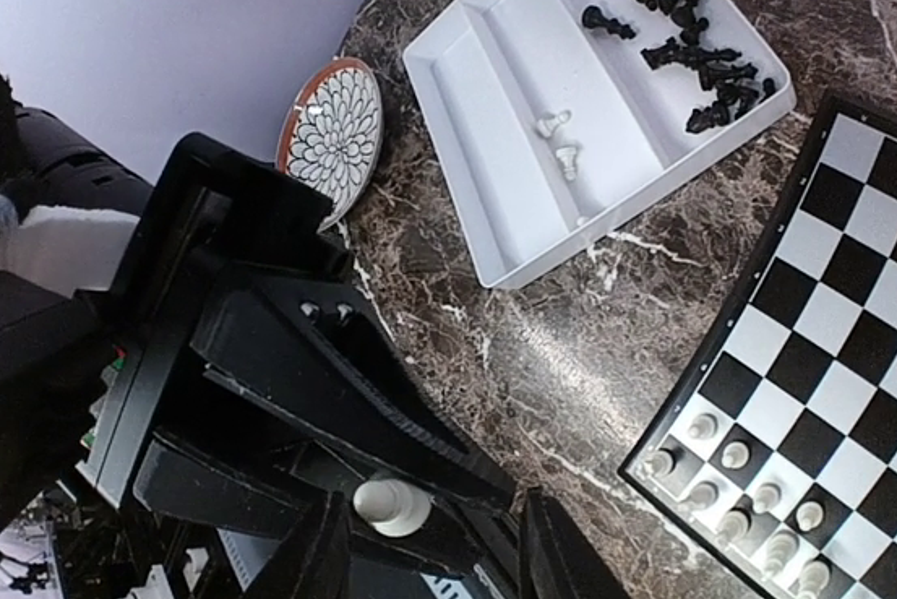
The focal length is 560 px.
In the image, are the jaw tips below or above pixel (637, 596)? above
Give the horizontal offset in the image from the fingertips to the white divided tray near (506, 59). 6.5 centimeters right
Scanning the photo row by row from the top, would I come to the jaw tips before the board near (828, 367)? no
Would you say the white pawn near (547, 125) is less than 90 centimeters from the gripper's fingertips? yes
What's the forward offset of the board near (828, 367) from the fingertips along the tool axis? about 13.6 centimeters
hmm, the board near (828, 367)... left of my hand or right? right
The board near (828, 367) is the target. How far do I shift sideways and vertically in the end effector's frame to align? 22.1 centimeters right, then 8.6 centimeters down
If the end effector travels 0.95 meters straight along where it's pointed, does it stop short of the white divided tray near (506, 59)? no
